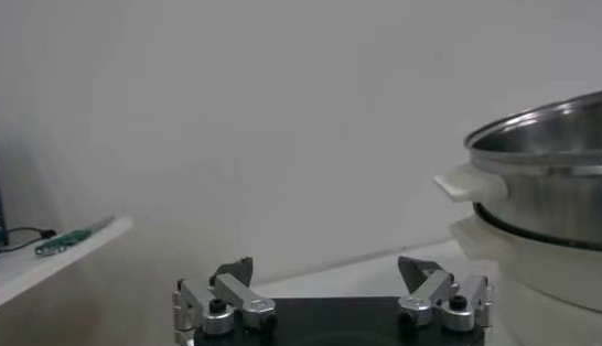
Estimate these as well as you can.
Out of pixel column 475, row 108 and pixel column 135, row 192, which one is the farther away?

Pixel column 135, row 192

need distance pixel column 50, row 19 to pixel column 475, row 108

About 78.4 cm

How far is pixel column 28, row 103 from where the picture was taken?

About 70.8 cm

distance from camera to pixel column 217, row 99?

About 66.7 cm

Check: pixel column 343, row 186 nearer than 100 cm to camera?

Yep

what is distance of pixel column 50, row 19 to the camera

About 67.0 cm

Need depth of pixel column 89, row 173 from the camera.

About 72.5 cm

